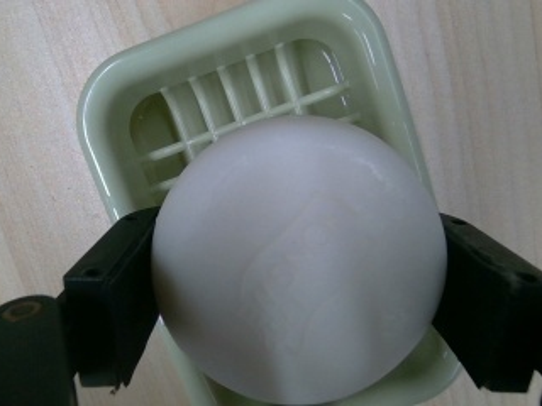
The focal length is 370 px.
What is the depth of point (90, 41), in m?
0.125
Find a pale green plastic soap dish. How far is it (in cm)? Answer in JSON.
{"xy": [290, 56], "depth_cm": 11.1}
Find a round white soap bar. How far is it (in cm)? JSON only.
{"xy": [300, 252], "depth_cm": 6.6}
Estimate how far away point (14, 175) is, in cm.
13.4
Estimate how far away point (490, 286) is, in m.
0.068
